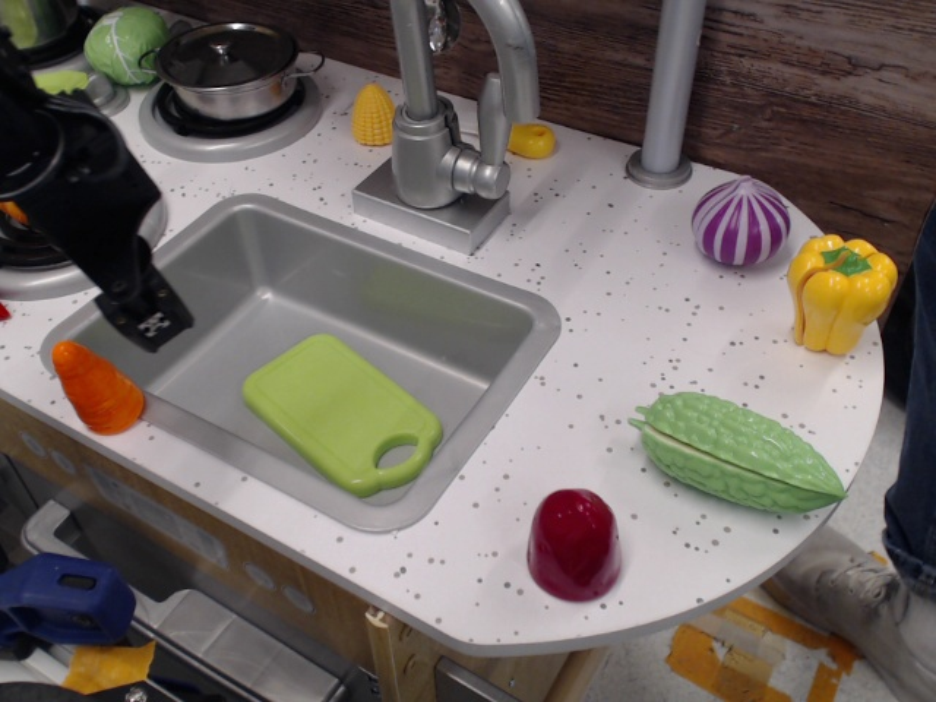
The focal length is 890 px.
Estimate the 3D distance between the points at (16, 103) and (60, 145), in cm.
2.0
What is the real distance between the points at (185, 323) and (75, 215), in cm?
7.7
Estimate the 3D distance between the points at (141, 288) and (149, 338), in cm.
4.3
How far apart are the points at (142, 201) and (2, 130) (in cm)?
6.6
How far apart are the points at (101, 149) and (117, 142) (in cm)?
0.7
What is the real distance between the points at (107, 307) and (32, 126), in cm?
7.8
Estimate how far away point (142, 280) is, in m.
0.368
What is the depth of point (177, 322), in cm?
40.7
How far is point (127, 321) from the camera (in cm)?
37.2
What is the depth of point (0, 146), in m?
0.313
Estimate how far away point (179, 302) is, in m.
0.384
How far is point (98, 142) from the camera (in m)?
0.334
